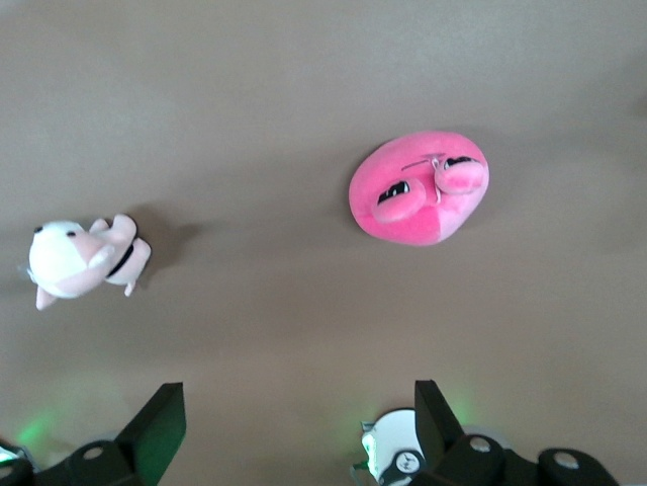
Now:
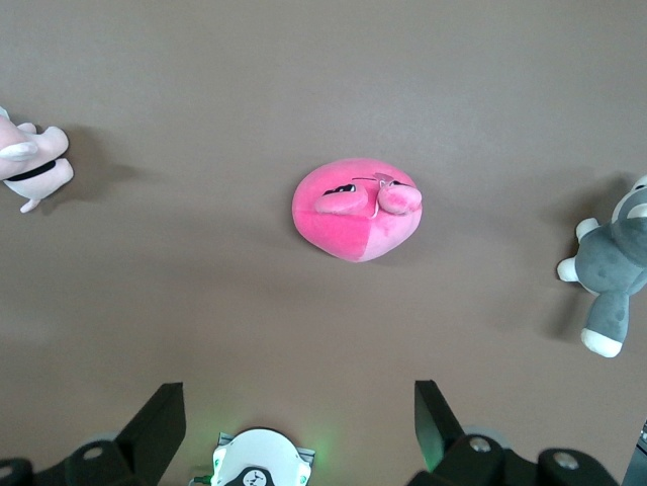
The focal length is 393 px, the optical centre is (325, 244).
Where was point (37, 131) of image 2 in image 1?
[108, 224]
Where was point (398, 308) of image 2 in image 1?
[495, 264]
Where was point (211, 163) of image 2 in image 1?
[260, 193]
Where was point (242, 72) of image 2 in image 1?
[252, 95]
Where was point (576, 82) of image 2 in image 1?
out of view
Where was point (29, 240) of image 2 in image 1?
[142, 313]
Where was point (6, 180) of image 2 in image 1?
[105, 279]
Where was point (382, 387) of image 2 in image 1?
[503, 343]
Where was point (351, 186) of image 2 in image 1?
[403, 185]
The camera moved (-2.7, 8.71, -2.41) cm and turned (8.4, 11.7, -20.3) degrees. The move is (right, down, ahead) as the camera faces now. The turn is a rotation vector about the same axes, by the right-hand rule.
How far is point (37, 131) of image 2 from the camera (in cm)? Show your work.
In image 1: (108, 224)
Lens distortion: small
Without the rotation = (108, 224) rotated by (-8.4, -11.7, 20.3) degrees = (7, 182)
Disparity in y = 182 - 131 = 51 px
Pixels from centre = 182 - 244 = -62 px
Depth = (focal length * move down - pixels from centre * move ahead) / disparity = (393 * 8.71 - (-62) * (-2.41)) / 51 = (3423.03 - 149.42) / 51 = 3273.61 / 51 = 64.2 cm
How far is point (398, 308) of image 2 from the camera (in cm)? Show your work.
In image 1: (495, 264)
Lens distortion: small
Without the rotation = (495, 264) rotated by (-8.4, -11.7, 20.3) degrees = (385, 361)
Disparity in y = 361 - 308 = 53 px
Pixels from centre = 361 - 244 = 117 px
Depth = (focal length * move down - pixels from centre * move ahead) / disparity = (393 * 8.71 - 117 * (-2.41)) / 53 = (3423.03 - (-281.97)) / 53 = 3705 / 53 = 69.9 cm
